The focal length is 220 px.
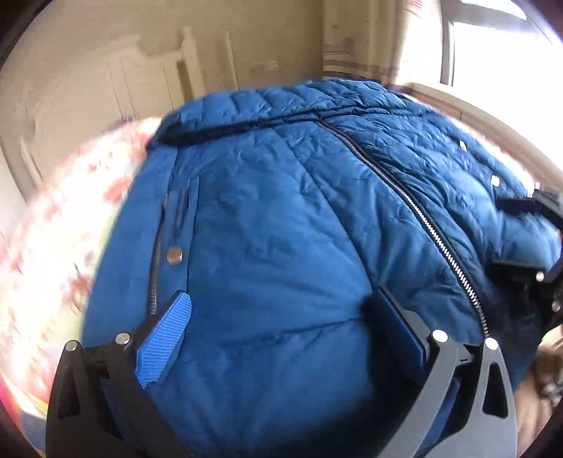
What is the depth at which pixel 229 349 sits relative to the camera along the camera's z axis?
0.09 meters

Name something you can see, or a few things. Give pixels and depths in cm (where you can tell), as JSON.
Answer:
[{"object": "floral cover", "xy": [63, 225]}, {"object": "round metal snap", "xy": [174, 255], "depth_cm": 13.2}, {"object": "metal-toothed zipper", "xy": [415, 208], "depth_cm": 13.5}, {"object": "blue quilted puffer jacket", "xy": [281, 229], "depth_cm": 14.0}]

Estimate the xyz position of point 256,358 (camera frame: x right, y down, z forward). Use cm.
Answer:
(-1.1, 5.9, 8.8)

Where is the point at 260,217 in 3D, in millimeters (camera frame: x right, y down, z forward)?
(-14, -10, 147)

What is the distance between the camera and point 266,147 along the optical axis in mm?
221

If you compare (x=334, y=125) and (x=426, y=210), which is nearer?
(x=426, y=210)

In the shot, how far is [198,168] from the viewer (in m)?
0.21

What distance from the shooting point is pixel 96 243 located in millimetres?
187

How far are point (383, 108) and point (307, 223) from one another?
0.28 m

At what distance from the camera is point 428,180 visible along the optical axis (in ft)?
0.49

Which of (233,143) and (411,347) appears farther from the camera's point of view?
(233,143)

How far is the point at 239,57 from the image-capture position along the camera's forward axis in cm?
86.1

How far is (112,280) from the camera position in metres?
0.12

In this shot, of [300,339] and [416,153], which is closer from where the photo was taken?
[300,339]

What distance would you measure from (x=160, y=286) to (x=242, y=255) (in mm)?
58

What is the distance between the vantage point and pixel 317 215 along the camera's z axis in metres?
0.14

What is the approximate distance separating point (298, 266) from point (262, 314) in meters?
0.03

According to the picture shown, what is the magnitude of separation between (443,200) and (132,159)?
467 millimetres
